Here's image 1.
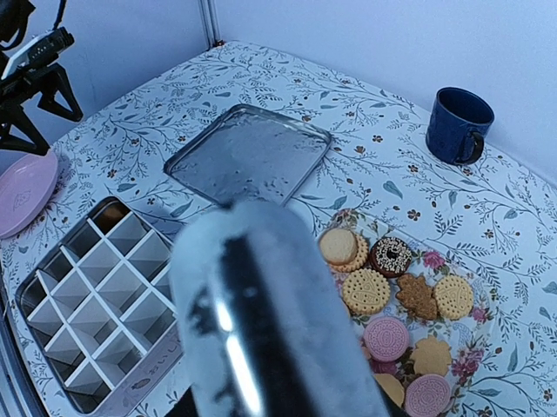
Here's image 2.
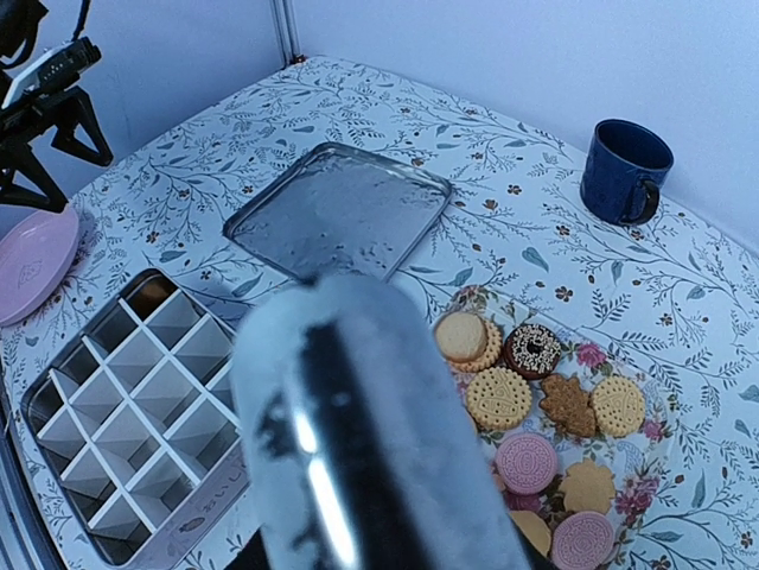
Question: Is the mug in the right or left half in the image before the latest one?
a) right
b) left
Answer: a)

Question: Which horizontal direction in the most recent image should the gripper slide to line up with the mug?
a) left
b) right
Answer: b)

